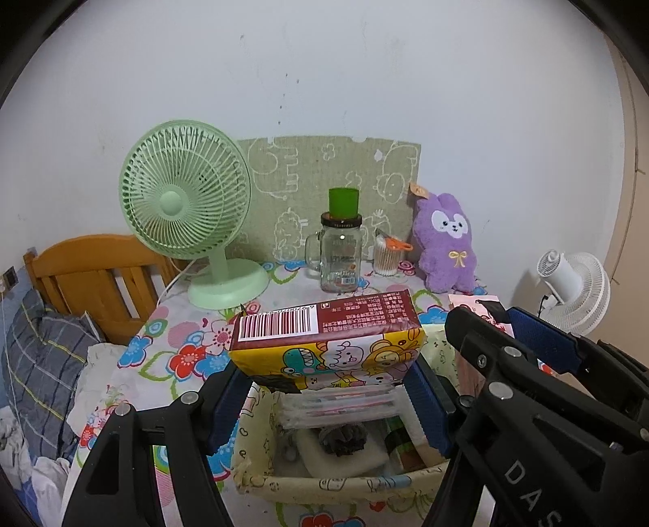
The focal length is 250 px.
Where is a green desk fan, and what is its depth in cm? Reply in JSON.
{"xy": [191, 211], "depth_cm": 28.7}
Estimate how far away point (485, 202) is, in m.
0.521
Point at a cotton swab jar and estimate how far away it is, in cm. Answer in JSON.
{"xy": [385, 258], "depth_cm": 50.1}
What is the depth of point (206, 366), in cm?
30.4
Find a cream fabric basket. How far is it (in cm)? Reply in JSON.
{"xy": [337, 485], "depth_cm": 11.3}
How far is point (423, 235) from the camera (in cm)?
47.7
